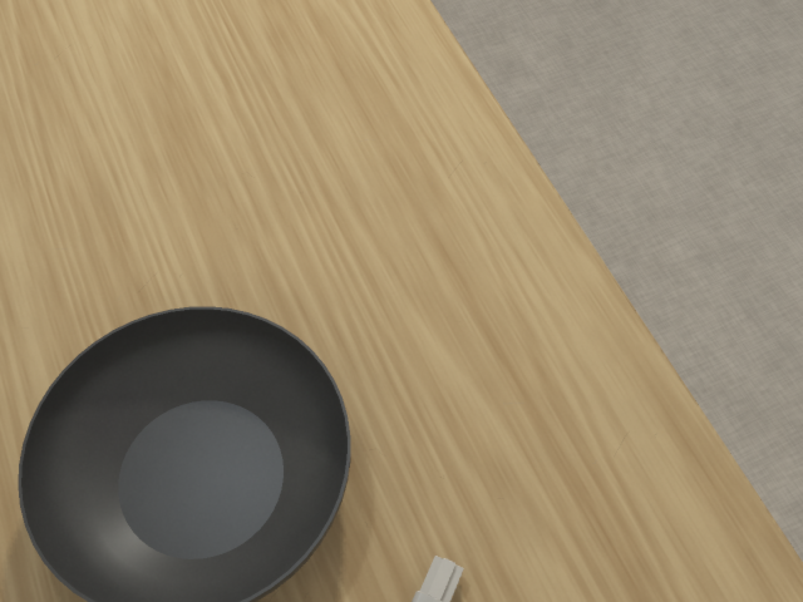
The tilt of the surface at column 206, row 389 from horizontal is 24°.
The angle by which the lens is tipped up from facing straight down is 29°.
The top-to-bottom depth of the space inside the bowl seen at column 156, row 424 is 30 millimetres.
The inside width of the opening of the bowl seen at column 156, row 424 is 120 millimetres.
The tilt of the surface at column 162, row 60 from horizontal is 0°.
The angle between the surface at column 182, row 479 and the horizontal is 0°.
